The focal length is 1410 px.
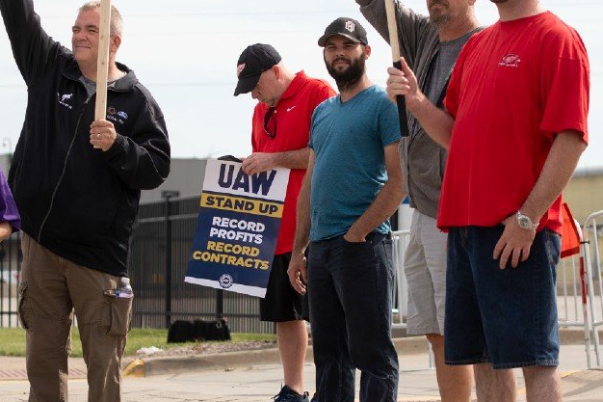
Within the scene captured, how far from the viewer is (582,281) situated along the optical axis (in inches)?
455

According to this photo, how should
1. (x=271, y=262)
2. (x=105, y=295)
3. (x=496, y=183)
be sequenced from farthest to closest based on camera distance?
(x=271, y=262), (x=105, y=295), (x=496, y=183)

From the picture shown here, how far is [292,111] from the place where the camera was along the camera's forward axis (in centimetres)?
801

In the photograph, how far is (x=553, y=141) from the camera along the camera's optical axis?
17.8ft

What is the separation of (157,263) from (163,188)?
3227 centimetres

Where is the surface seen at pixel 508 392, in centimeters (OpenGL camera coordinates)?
(80, -75, -562)

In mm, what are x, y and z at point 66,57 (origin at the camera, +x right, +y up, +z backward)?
(-1131, 692, -6706)

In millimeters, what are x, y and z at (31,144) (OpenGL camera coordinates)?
(-1269, 265, -6537)

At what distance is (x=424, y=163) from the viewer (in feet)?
21.5

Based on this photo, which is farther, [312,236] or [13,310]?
[13,310]

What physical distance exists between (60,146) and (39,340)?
0.91 m

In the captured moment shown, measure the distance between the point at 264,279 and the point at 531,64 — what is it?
3499mm

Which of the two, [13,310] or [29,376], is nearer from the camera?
[29,376]

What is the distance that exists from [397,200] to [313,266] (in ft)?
1.91

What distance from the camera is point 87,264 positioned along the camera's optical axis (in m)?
6.48

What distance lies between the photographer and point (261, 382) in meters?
11.6

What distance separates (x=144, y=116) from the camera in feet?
22.0

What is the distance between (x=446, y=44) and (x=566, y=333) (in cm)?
1071

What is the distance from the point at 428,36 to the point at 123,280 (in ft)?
6.02

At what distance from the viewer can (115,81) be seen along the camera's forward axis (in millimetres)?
6668

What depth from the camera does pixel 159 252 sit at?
20.6 metres

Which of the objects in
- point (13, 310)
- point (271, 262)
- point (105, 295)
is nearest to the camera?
point (105, 295)
